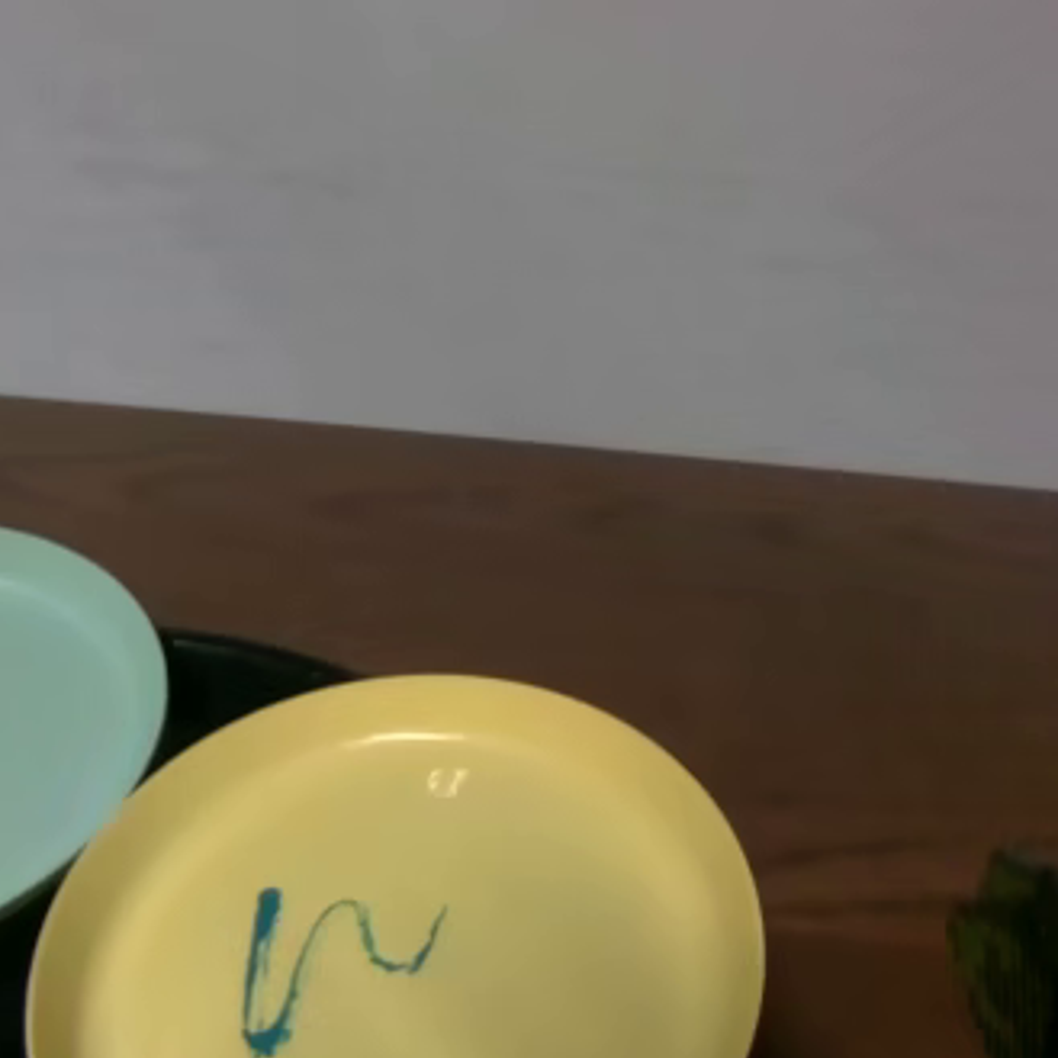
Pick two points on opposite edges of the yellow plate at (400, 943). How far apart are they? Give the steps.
Physical size ≈ 18.2 cm
Edges: (49, 916), (757, 916)
Size in pixels = 757 - 49 = 708 px
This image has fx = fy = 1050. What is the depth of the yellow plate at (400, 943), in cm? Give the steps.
Distance from the camera = focal length · physical size / size in pixels = 1050 · 18.2 / 708 = 27.0 cm
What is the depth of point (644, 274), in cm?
55.9
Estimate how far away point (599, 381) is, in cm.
59.0
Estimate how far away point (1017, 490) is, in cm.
58.6
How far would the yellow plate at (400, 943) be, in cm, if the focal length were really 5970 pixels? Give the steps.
Distance from the camera = focal length · physical size / size in pixels = 5970 · 18.2 / 708 = 153.5 cm
